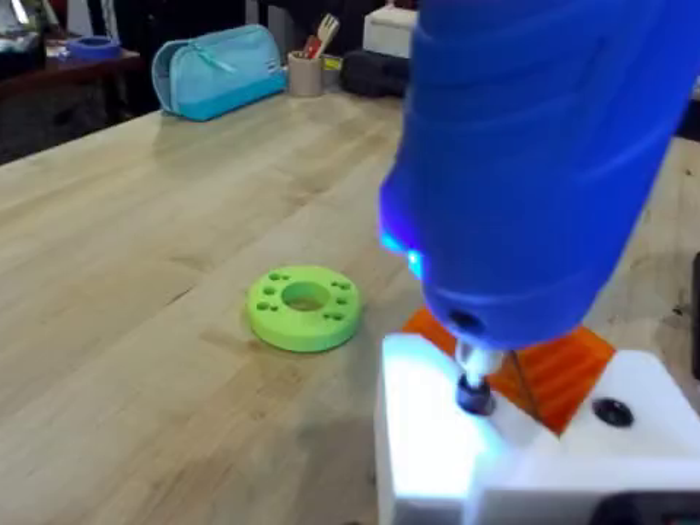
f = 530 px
Query: What's the additional depth of point column 308, row 306 compared with the screwdriver seen at column 551, row 146?
Result: 35.7 cm
Query: Distance from camera: which is greater, the green disc seen at column 305, row 308 or point column 146, row 136?
Result: Point column 146, row 136
Query: What's the range from the camera to the table seen at column 72, row 293?
Result: 44.3 cm
Query: Point column 196, row 483 is how far from the camera?
Result: 31.0 cm
